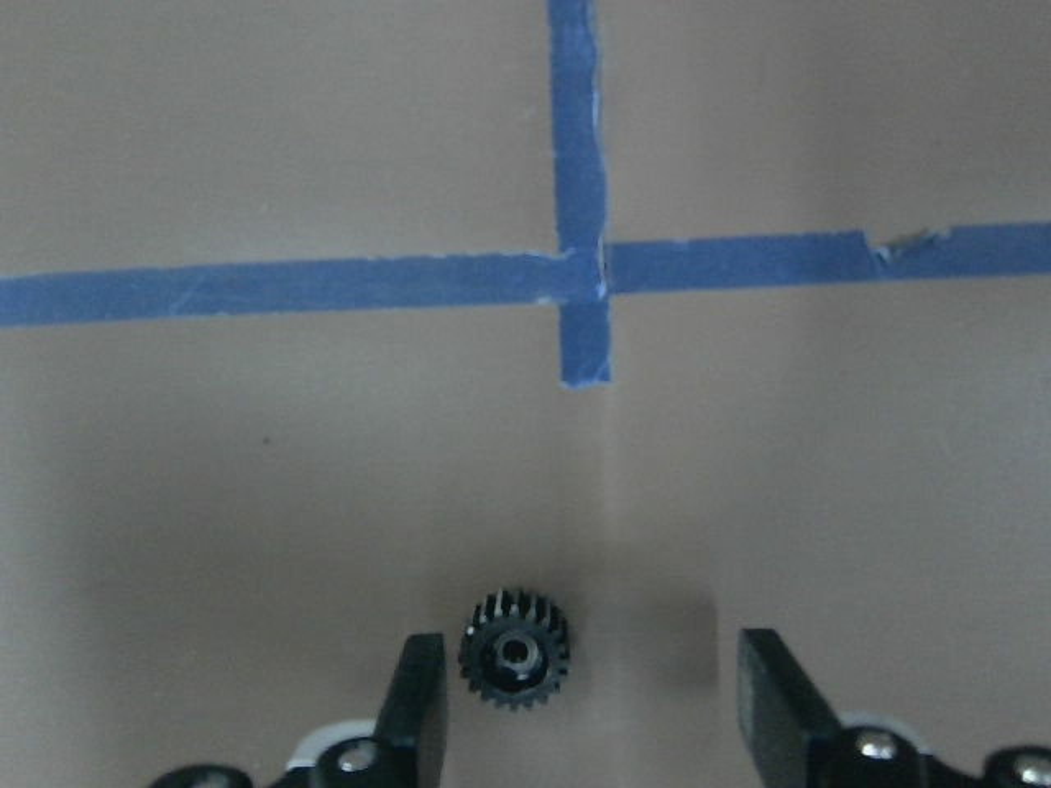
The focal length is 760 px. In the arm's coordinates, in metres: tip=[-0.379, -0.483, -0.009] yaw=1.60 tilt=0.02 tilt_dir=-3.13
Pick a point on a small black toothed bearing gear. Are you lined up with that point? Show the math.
Small black toothed bearing gear: pixel (513, 652)
Spot straight below the gripper: (589, 670)
Error right in the image ~ -0.016 m
Error up in the image ~ 0.007 m
Image right, in the arm's axes = (cos(yaw), sin(yaw)) = (cos(1.60), sin(1.60)) = (-0.029, 1.000)
Image up, in the arm's axes = (-sin(yaw), cos(yaw)) = (-1.000, -0.029)
Move = error right * image right + error up * image up = -0.016 * (-0.029, 1.000) + 0.007 * (-1.000, -0.029) = (-0.007, -0.016) m
Goal = tip + move = (-0.379, -0.483) + (-0.007, -0.016) = (-0.386, -0.499) m
Distance to move = sqrt((-0.007)**2 + (-0.016)**2) = 0.017 m
Lined up (within 0.02 m)? 0.017 < 0.02, so yes
